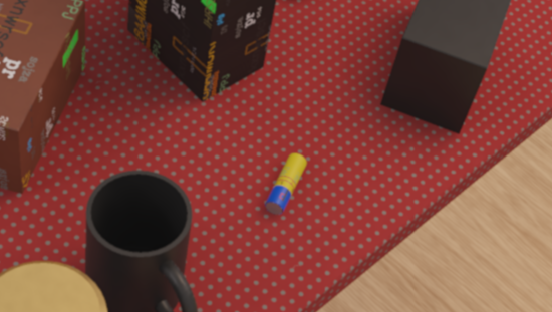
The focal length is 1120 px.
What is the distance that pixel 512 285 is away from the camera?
183.0 cm

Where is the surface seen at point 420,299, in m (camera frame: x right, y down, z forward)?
(0.231, 0.230, 1.788)

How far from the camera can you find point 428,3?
86.3cm

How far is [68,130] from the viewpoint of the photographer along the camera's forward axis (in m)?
0.838

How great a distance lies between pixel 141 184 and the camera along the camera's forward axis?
0.723m

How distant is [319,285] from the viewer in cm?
78.6

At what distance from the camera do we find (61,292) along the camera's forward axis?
2.063ft

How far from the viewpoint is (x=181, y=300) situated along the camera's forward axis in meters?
0.683

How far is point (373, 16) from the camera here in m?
0.960

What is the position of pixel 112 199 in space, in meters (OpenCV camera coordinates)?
(-0.106, 0.028, 0.726)

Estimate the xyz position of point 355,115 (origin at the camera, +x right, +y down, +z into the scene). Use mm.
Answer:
(64, -32, 888)

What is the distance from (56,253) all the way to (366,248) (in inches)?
8.70

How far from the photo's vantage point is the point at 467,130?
89.4cm
